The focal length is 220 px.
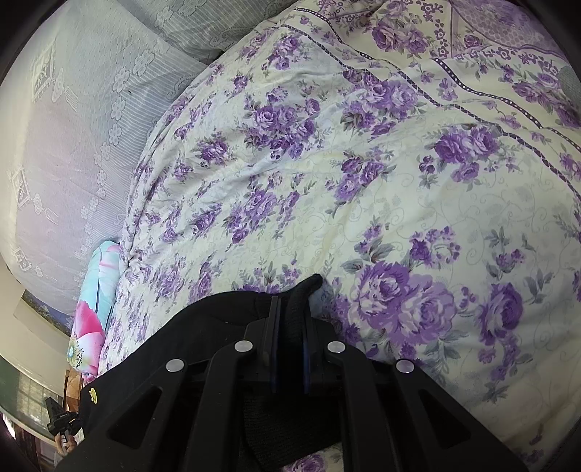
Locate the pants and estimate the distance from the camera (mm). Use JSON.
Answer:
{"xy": [210, 319], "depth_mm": 136}

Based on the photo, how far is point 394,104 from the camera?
136 mm

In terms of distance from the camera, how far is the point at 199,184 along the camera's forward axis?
29.5cm

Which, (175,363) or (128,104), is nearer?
(175,363)

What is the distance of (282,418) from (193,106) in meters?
0.378

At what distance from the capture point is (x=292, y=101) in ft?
0.650

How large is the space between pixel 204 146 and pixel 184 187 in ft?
0.292

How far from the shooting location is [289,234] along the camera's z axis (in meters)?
0.150

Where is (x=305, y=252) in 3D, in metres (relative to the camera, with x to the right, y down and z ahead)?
(0.008, 0.003, 0.130)

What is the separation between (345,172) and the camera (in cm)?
14.4

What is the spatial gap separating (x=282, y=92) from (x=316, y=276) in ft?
0.641

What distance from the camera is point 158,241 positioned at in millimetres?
338

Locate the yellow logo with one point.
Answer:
[92,394]

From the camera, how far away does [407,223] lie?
3.64 inches

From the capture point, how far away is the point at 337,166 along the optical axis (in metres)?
0.154

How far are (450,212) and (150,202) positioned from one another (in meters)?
0.439

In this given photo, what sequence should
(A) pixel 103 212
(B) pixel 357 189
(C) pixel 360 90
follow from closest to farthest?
1. (B) pixel 357 189
2. (C) pixel 360 90
3. (A) pixel 103 212

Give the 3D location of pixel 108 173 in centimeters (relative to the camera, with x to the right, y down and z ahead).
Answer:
(-45.8, -18.4, 39.2)

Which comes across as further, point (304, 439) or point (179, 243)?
point (179, 243)
